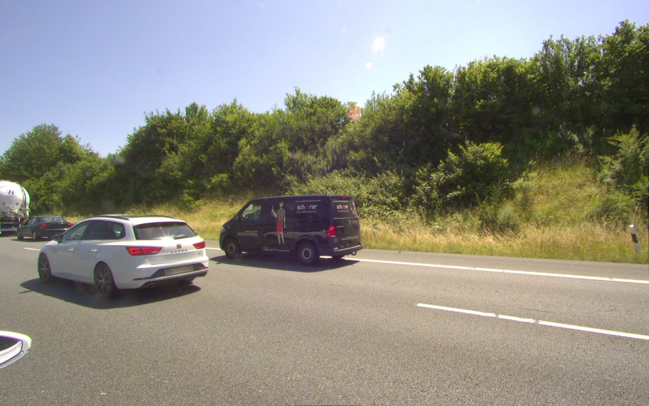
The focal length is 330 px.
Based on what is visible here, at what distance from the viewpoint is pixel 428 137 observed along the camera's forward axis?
22350 mm

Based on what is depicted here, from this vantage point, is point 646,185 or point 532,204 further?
point 532,204

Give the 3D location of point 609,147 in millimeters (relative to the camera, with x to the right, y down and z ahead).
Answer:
(15010, -3138, 17480)

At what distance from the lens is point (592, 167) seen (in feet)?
54.4

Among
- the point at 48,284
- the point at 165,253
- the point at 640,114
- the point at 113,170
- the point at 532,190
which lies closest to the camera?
the point at 165,253

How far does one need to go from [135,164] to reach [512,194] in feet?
121

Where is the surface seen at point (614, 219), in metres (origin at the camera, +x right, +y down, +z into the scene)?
(10.56, 0.36, 12.10)

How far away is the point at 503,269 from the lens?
27.6 feet

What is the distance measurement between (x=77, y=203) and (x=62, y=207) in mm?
5630

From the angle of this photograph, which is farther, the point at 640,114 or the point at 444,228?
the point at 640,114

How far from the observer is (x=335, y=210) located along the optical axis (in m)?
9.00

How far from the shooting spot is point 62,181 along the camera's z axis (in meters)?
49.4

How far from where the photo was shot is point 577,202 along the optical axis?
1484cm

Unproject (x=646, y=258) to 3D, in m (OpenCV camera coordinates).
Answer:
(8.85, 1.30, 9.13)

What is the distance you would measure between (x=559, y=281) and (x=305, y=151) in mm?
23194

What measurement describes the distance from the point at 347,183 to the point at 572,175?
12.1m

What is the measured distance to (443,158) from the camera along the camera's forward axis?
2198cm

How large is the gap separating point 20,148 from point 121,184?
114ft

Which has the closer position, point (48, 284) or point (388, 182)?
point (48, 284)

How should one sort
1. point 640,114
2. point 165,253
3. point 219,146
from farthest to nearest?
point 219,146 > point 640,114 > point 165,253

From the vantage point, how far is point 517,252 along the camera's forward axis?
436 inches

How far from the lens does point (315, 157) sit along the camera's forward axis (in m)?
26.3

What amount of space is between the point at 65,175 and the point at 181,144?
2662 cm
